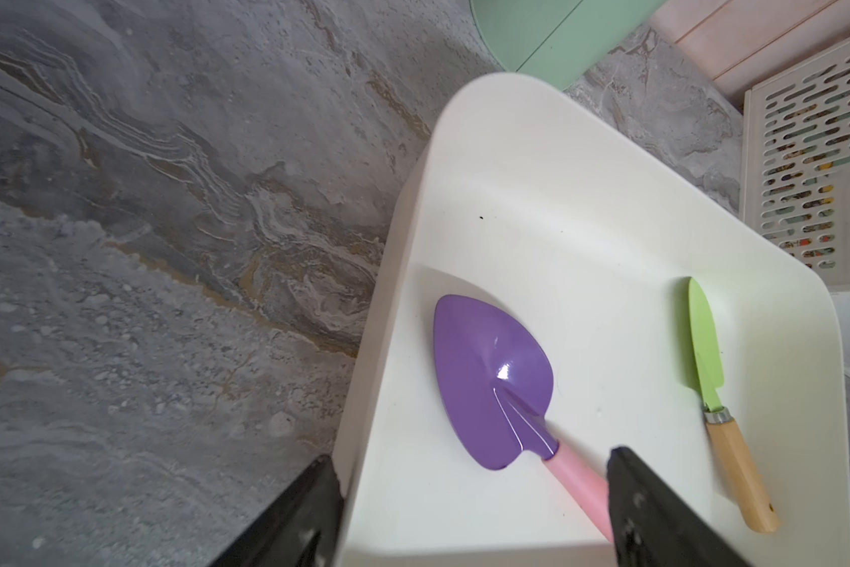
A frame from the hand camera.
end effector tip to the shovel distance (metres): 0.09
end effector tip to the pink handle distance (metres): 0.13
